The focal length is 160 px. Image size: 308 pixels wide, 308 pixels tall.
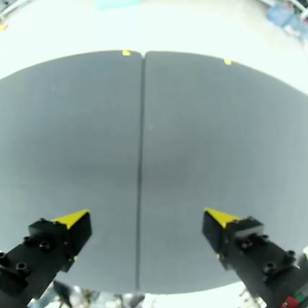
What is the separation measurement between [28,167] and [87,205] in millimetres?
197

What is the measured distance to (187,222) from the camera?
1.102 ft

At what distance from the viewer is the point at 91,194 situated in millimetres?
324

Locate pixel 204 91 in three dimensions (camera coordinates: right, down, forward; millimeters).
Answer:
(122, -150, 340)

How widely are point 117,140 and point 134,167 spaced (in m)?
0.066

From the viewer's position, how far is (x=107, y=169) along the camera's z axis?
0.327m

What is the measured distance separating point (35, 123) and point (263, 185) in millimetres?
636

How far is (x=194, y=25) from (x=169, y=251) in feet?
2.105

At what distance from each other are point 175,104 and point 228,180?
216 mm

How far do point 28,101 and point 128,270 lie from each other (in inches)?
21.36

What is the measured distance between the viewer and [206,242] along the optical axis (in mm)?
338

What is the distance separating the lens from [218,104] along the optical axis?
342 millimetres

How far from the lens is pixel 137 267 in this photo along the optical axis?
1.078 feet

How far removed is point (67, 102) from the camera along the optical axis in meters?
0.322

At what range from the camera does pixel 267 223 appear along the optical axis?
1.152 ft

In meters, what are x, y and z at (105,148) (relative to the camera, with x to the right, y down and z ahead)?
(-0.104, -0.012, 0.327)

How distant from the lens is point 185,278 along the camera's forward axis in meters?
0.336

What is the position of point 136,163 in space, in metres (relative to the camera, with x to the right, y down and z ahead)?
(-0.037, 0.021, 0.330)
